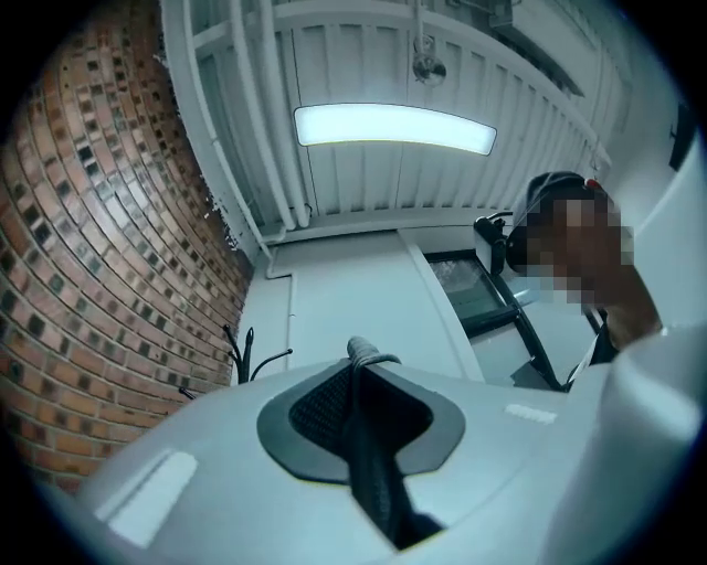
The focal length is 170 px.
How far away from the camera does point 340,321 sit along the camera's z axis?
98.6 cm

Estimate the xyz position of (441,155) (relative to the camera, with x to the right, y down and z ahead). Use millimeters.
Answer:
(758, -1102, 1129)

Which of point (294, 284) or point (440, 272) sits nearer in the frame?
point (294, 284)

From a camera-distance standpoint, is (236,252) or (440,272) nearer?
(236,252)

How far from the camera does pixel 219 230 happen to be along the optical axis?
82.2 centimetres

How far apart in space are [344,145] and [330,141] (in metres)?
0.469

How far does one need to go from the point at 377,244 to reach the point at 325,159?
0.811 m

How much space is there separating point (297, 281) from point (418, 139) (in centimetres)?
117.8

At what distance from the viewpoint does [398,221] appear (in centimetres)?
141.4

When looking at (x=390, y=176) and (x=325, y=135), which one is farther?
(x=390, y=176)

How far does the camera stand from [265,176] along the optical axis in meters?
1.090

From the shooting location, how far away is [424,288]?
1.127m

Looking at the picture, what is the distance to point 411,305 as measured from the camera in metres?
1.046

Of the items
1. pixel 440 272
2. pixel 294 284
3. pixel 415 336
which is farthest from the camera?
pixel 440 272

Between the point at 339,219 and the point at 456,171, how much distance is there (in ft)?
3.970

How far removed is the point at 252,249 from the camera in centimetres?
123.9

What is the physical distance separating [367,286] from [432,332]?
0.519m

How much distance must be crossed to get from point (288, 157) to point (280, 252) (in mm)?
787

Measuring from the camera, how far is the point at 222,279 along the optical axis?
0.836m

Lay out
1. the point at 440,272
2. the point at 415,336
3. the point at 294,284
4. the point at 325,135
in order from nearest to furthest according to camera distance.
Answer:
the point at 325,135, the point at 415,336, the point at 294,284, the point at 440,272

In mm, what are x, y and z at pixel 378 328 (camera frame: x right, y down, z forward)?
(148, 271, 957)

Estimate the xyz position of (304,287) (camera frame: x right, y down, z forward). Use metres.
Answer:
(-0.344, 0.035, 1.145)

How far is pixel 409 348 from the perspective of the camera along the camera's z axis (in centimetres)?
87.6
